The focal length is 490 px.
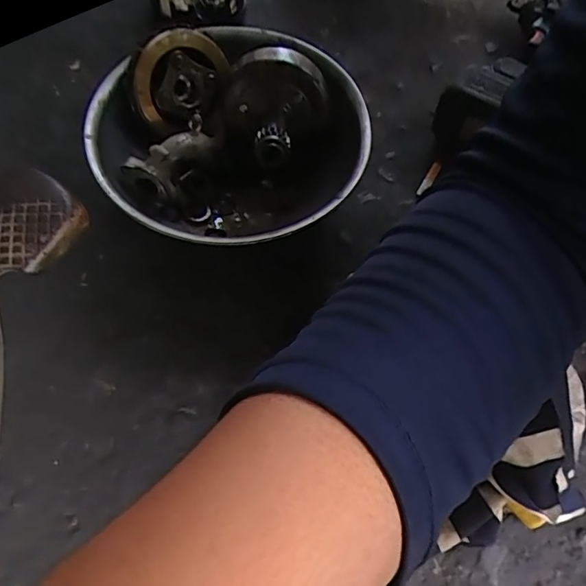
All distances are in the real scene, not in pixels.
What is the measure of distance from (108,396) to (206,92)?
315 millimetres

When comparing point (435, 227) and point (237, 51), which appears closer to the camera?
point (435, 227)

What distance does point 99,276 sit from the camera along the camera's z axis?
0.476 m

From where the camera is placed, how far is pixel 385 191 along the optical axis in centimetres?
52.5

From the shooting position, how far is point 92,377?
43.8cm

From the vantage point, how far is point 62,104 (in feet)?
1.848

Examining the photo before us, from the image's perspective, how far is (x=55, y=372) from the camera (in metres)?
0.437

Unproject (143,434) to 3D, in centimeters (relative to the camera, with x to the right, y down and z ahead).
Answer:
(-12.9, 12.2, 42.0)

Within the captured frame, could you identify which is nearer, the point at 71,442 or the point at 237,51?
the point at 71,442

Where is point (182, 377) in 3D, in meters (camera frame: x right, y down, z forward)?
(-0.101, 0.076, 0.443)

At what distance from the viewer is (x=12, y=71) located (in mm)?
597

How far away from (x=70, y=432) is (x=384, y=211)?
36.6 centimetres

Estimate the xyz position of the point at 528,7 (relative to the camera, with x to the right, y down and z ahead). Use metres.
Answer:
(0.289, -0.350, 0.598)

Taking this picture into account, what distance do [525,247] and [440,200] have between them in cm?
3.9

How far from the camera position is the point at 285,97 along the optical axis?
490mm

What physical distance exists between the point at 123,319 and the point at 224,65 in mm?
273

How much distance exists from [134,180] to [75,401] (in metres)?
0.209

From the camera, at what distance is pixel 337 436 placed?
0.106m

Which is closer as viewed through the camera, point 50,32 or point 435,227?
point 435,227

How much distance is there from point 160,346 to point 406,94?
41.8 centimetres

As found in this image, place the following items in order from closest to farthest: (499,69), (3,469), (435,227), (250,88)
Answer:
(435,227) → (3,469) → (250,88) → (499,69)

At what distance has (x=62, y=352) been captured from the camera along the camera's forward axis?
444 mm

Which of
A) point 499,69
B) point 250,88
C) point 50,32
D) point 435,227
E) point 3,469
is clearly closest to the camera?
point 435,227
